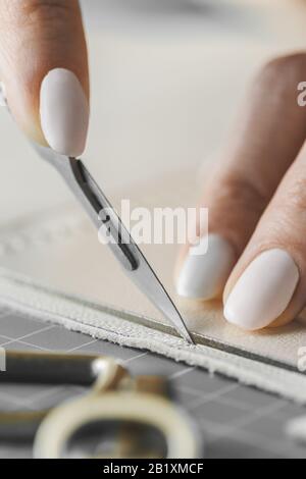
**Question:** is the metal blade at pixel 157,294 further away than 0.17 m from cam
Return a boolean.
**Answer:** True

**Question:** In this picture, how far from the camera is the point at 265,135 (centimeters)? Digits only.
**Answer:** 29.1

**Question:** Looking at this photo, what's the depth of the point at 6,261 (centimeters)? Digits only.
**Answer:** 27.4

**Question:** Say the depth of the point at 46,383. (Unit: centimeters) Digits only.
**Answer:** 22.1

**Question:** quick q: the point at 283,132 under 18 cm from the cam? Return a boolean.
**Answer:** False

